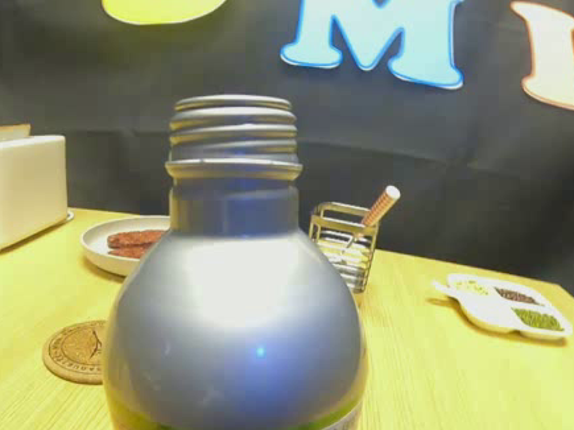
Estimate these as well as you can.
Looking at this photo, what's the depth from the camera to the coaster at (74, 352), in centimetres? 28.3 cm
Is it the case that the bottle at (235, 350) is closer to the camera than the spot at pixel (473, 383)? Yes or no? yes
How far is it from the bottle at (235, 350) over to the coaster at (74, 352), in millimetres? 274 mm
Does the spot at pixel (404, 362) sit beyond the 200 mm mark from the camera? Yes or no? yes
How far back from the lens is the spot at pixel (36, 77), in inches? 31.8 in
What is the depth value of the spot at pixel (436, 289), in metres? 0.510 m
